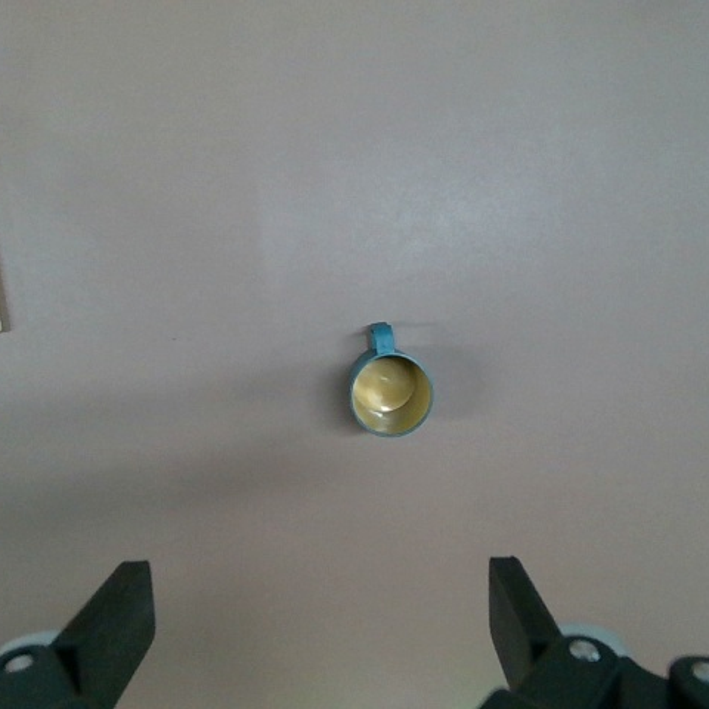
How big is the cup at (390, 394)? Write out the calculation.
Physical size: about 9.4 cm
Endpoints: (360, 357), (416, 427)
Size in the image = sqrt((416 - 360)^2 + (427 - 357)^2) = 90 px
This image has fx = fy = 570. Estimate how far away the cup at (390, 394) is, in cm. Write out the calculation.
Depth = focal length * physical size / size in the image = 570 * 9.4 / 90 = 59.5 cm
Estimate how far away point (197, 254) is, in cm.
61.9
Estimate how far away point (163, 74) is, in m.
0.592
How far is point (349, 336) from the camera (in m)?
0.635
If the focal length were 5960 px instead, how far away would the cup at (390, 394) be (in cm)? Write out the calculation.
Depth = focal length * physical size / size in the image = 5960 * 9.4 / 90 = 622.5 cm
